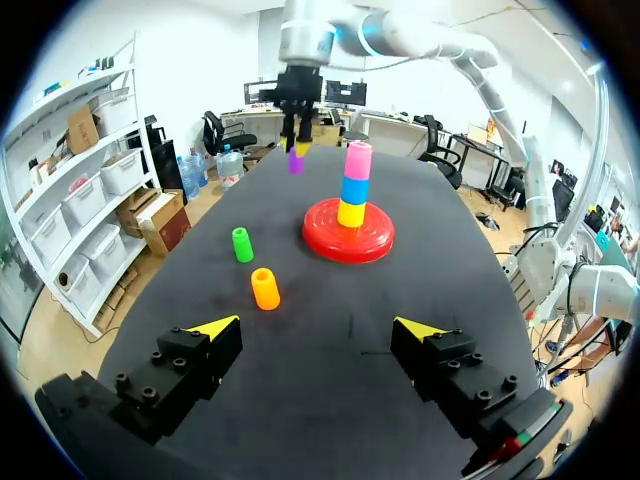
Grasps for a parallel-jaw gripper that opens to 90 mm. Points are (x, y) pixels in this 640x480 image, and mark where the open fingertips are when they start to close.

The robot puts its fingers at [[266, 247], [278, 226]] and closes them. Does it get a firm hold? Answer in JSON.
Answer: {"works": false, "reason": "misses"}

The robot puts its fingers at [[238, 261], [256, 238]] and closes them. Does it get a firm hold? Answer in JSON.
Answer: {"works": true}

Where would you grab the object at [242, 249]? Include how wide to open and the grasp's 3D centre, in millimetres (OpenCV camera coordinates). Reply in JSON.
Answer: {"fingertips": [[229, 252], [257, 244]], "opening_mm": 47, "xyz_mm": [-134, 7, 321]}

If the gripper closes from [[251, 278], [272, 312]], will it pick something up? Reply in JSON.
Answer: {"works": true}

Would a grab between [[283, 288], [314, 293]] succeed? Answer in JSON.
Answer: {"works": false, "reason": "misses"}

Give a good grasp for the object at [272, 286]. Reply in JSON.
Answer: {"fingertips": [[247, 297], [284, 287]]}

